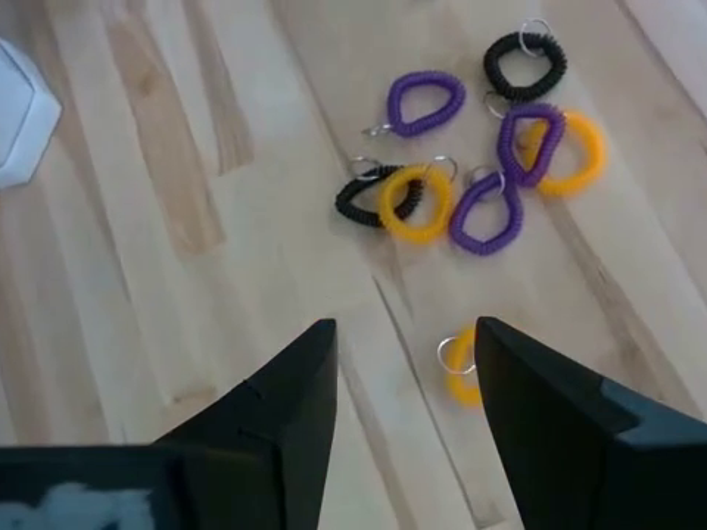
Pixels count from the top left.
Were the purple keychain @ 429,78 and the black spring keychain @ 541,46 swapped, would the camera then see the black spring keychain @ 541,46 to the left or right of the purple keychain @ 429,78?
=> left
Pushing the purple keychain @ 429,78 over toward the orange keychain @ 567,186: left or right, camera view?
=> right
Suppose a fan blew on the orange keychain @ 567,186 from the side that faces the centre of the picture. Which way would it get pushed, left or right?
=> right
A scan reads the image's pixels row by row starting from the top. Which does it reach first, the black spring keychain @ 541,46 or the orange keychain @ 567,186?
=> the black spring keychain
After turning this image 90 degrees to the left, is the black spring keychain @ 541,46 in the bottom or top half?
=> top
